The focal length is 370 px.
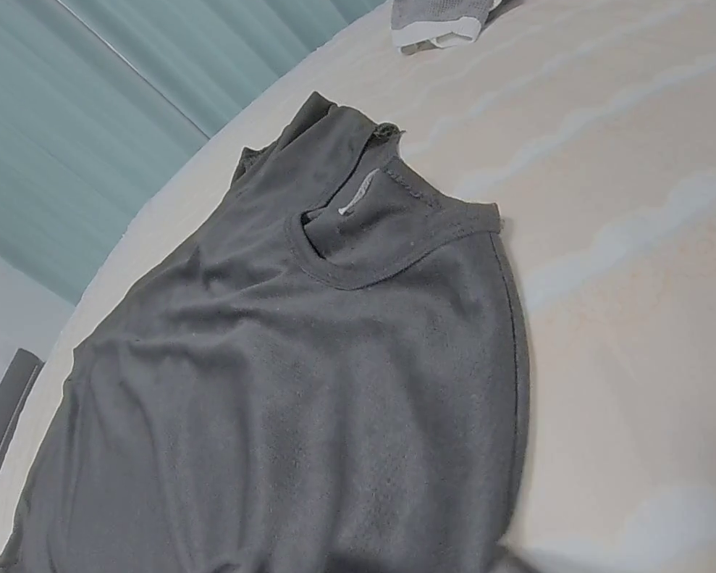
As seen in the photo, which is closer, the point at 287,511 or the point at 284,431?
the point at 287,511

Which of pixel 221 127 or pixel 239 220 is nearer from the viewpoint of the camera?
pixel 239 220

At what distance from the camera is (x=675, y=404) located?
0.070 meters

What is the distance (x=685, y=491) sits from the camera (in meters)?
0.058

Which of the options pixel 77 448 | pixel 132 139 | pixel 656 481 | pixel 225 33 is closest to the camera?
pixel 656 481

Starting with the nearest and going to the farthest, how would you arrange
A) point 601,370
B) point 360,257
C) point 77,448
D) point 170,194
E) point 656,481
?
point 656,481 → point 601,370 → point 360,257 → point 77,448 → point 170,194

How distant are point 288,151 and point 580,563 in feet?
1.165

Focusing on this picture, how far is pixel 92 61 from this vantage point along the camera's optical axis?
1.370 m

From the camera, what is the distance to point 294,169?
328mm

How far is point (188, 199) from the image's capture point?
69.9 centimetres

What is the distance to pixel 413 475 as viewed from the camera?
9.9 cm

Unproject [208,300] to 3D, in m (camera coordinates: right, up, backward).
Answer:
(-0.109, -0.008, -0.266)

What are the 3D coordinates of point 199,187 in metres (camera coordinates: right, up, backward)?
(-0.304, 0.198, -0.701)

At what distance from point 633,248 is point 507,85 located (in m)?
0.168

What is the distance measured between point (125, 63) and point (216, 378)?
6.100ft

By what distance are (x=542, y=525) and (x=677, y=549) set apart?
0.033 metres

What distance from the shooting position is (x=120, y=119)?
157.7cm

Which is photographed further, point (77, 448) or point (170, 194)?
point (170, 194)

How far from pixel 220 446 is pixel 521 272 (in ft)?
0.503

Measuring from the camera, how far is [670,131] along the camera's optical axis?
0.121 metres

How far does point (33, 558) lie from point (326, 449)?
40.7cm

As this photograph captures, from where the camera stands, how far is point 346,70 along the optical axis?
1.798 ft

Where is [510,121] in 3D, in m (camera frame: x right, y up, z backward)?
(0.081, 0.092, -0.192)
